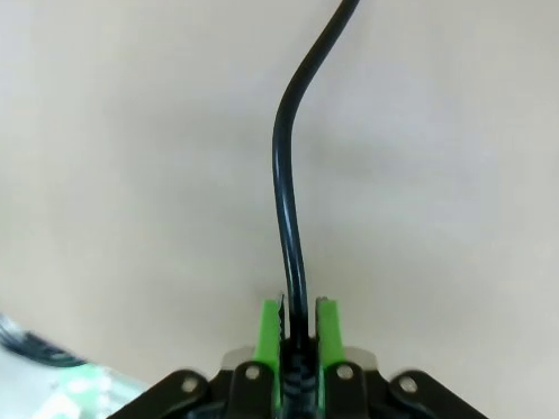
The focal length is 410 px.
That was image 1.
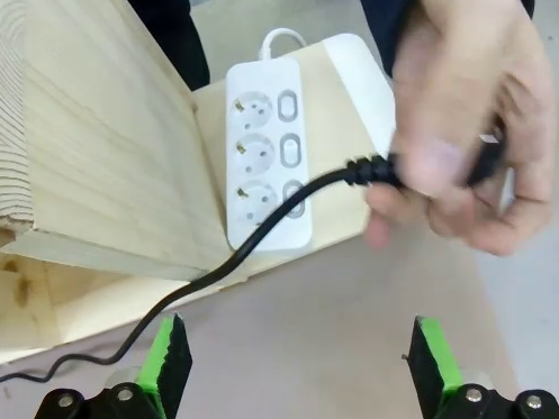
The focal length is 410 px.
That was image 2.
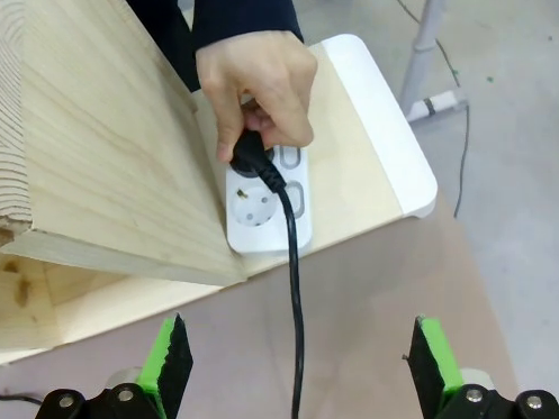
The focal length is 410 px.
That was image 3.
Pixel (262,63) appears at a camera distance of 243 mm.
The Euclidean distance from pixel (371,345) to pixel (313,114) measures 234 mm.
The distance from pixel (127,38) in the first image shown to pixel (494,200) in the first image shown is 229 mm.
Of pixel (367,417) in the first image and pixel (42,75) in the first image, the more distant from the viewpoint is pixel (42,75) in the first image.
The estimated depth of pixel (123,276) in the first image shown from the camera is 238 mm.
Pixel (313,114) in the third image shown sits 386 mm from the camera.
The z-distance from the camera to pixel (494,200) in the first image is 200 mm.
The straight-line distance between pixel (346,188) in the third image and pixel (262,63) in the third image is 157 mm.
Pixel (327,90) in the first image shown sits 205 mm from the camera.
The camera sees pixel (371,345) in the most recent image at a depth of 379 mm.
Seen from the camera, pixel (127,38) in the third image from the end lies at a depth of 217 mm.
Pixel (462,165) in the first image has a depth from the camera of 200 mm.
